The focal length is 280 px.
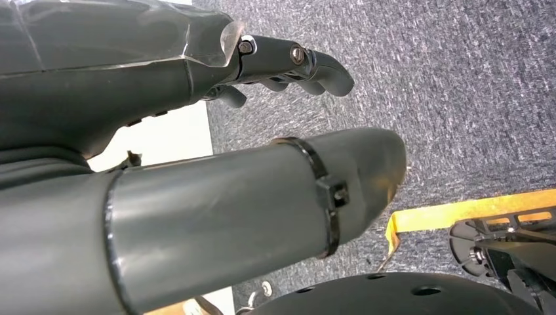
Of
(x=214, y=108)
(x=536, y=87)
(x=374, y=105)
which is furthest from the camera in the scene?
(x=214, y=108)

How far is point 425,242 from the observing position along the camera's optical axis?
1.951 ft

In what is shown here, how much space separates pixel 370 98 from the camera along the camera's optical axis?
68.1cm

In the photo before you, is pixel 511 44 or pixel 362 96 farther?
pixel 362 96

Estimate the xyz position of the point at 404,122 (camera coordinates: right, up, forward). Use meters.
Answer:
(0.276, 0.083, 0.621)

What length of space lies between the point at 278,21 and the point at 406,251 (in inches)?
29.91

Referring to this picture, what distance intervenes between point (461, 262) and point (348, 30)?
1.920 feet

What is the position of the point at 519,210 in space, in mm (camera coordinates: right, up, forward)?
(398, -83, 463)

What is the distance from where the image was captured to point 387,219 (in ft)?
2.154

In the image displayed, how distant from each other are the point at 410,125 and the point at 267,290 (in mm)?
716

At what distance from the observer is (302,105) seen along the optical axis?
837mm

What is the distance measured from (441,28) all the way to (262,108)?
56.1cm

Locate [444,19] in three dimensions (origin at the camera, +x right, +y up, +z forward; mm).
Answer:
(332, 283, 562)

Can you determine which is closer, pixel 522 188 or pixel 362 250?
pixel 522 188

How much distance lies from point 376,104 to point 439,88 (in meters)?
0.139

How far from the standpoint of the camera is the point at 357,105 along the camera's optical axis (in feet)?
2.311

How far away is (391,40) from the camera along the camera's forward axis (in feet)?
2.098

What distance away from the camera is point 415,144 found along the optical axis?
1.982 ft

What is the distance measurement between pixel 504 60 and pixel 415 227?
14.01 inches

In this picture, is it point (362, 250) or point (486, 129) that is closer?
point (486, 129)

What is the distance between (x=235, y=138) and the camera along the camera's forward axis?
107.7 centimetres

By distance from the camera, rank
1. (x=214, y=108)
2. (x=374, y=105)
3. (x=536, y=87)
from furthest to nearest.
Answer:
(x=214, y=108)
(x=374, y=105)
(x=536, y=87)

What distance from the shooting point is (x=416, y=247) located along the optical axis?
60.8cm
